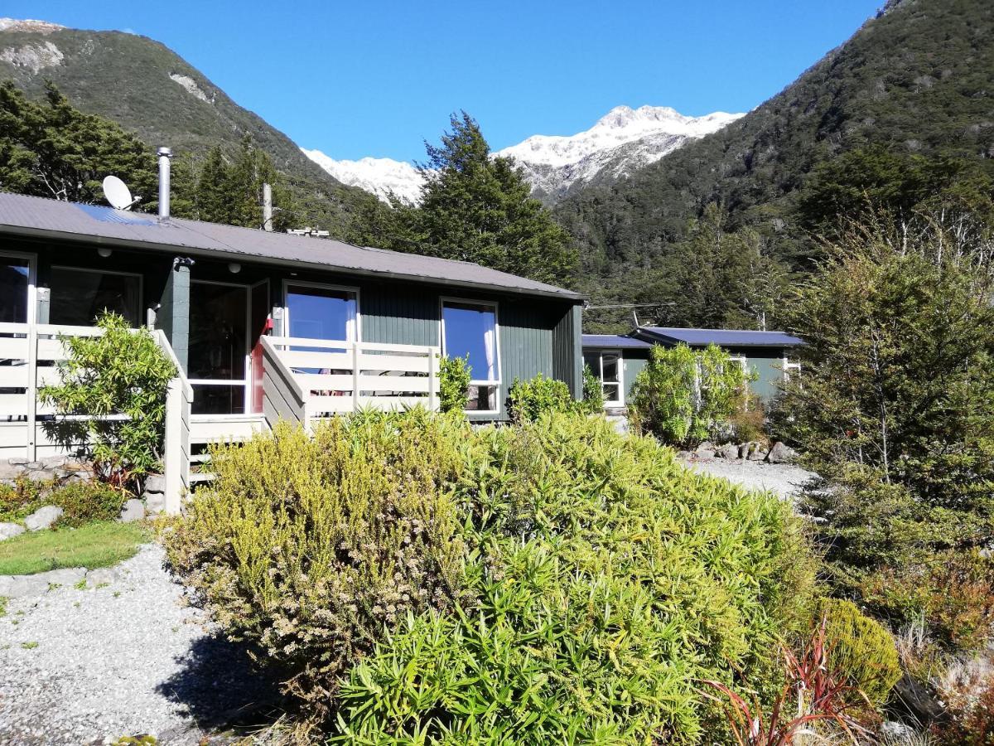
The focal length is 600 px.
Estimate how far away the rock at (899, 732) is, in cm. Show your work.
Edge pixels: (879, 729), (915, 735)
Real span ≈ 19.2 cm
Span in pixels = √((915 - 879)² + (735 - 729)²) = 36 px
Depth = focal length · real span / span in pixels = 600 · 19.2 / 36 = 320.0 cm
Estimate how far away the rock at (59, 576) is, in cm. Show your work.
Edge pixels: (36, 575), (87, 571)
Real span ≈ 41.1 cm
Span in pixels = √((87 - 36)² + (575 - 571)²) = 51 px
Depth = focal length · real span / span in pixels = 600 · 41.1 / 51 = 483.5 cm
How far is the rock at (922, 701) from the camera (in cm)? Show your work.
Edge pixels: (898, 681), (941, 719)
Real span ≈ 33.3 cm
Span in pixels = √((941 - 898)² + (719 - 681)²) = 57 px
Depth = focal length · real span / span in pixels = 600 · 33.3 / 57 = 350.5 cm
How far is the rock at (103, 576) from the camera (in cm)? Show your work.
Edge pixels: (85, 579), (121, 575)
Real span ≈ 29.8 cm
Span in pixels = √((121 - 85)² + (579 - 575)²) = 36 px
Depth = focal length · real span / span in pixels = 600 · 29.8 / 36 = 496.7 cm
